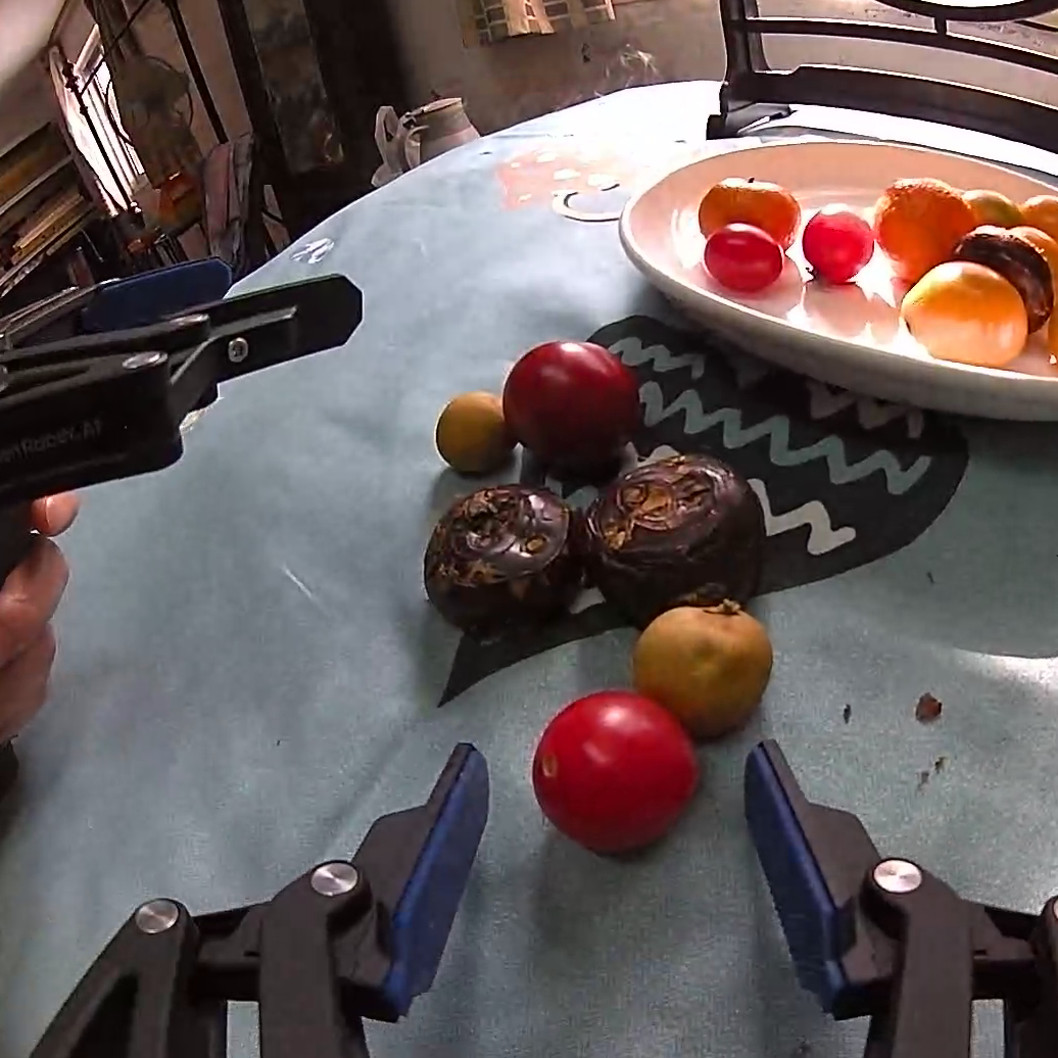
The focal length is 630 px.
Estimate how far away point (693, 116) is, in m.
0.46
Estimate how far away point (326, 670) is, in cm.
16.2
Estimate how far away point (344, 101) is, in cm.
106.5
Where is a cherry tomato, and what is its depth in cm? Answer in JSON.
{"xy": [740, 256], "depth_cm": 21.0}
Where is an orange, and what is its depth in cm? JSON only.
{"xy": [922, 220], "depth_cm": 18.8}
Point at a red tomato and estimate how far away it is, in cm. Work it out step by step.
Position in the image: (616, 768)
Edges: (572, 839), (654, 702)
Size in the image = √((654 - 572)² + (839 - 702)²) = 160 px
True size ≈ 2.9 cm
Depth = focal length × true size / size in the image = 630 × 2.9 / 160 = 11.4 cm
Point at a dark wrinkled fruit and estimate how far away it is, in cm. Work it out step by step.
Position in the image: (678, 533)
Edges: (586, 559), (762, 516)
Size in the image = √((762 - 586)² + (559 - 516)²) = 181 px
True size ≈ 4.2 cm
Depth = focal length × true size / size in the image = 630 × 4.2 / 181 = 14.6 cm
